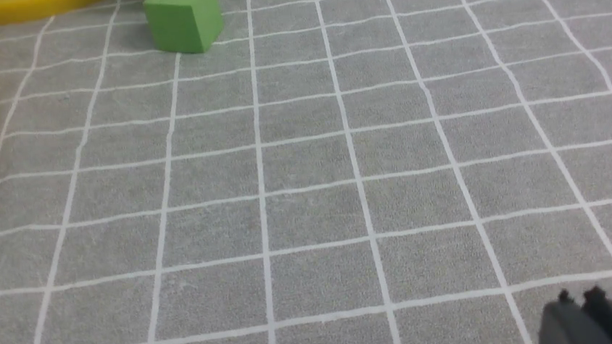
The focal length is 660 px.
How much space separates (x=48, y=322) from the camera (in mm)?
285

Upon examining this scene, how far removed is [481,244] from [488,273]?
0.054ft

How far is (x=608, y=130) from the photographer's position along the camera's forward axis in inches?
13.22

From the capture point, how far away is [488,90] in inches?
14.69

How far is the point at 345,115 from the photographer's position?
372 millimetres

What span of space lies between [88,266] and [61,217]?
0.04m

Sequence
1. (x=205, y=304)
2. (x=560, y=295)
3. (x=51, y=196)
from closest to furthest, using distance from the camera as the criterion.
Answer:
1. (x=560, y=295)
2. (x=205, y=304)
3. (x=51, y=196)

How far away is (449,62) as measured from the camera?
0.40 m

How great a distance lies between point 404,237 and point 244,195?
85 mm

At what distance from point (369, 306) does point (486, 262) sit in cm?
5.5

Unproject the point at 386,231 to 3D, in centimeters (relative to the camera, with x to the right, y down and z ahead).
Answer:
(3.7, 2.8, 30.2)

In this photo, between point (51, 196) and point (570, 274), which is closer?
point (570, 274)

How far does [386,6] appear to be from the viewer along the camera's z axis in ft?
1.51

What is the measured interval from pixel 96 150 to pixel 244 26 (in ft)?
0.48

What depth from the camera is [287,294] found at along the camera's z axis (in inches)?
11.08

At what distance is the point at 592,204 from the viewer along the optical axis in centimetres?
29.9

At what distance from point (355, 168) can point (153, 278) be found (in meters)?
0.11

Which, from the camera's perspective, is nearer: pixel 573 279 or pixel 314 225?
pixel 573 279

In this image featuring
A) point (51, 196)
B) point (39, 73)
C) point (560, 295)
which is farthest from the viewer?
point (39, 73)

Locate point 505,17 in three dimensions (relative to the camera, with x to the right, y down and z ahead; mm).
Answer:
(130, -102, 432)

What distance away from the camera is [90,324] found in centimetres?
28.1

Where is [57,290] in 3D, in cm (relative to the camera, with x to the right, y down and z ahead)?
(-11.1, 5.3, 29.8)

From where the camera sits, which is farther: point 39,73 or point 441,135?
point 39,73
